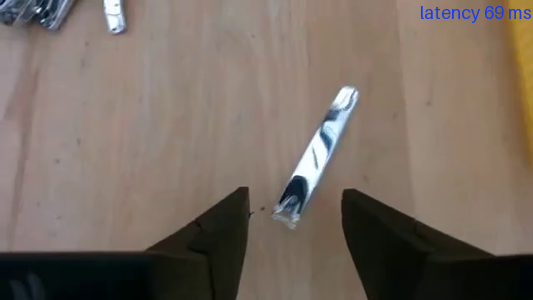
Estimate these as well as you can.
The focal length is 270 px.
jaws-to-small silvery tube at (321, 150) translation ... right by 1.5 cm, up by 1.0 cm and forward by 2.8 cm
